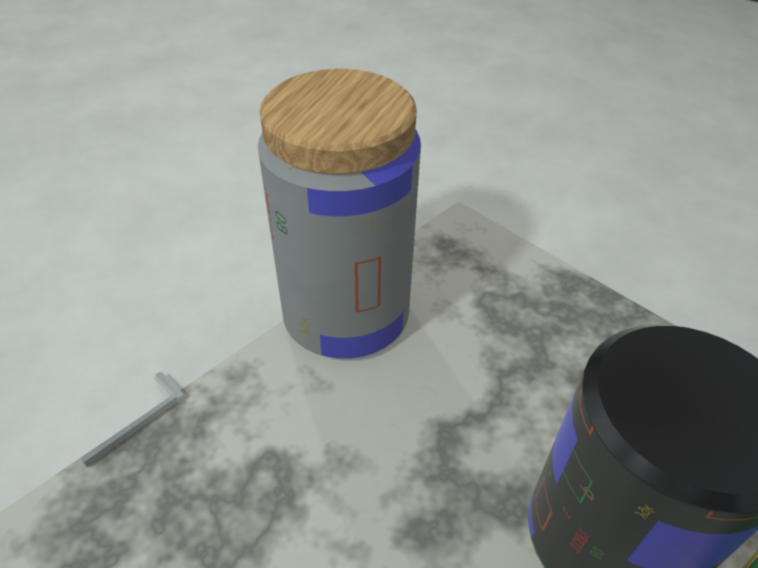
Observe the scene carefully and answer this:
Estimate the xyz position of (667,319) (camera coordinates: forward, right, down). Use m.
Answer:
(0.379, 0.178, 0.022)

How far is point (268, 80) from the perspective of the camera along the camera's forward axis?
0.59 meters

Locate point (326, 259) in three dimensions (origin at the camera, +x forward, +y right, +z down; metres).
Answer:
(0.293, -0.025, -0.011)

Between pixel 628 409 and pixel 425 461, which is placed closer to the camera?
pixel 628 409

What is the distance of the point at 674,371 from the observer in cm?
21.4

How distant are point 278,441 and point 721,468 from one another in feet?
0.67

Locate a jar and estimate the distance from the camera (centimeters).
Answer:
(341, 207), 26.9 centimeters

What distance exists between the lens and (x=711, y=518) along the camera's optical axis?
7.35 inches

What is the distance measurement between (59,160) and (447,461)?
38.9cm

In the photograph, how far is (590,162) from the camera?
498mm

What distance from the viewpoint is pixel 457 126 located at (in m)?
0.53

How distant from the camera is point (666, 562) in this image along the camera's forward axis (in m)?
0.21

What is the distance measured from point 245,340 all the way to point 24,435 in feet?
0.40

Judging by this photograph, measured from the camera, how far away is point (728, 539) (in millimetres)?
198

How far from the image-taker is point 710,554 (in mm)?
206

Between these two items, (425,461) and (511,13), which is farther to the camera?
(511,13)

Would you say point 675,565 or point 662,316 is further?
point 662,316

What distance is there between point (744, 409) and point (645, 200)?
29.1 centimetres
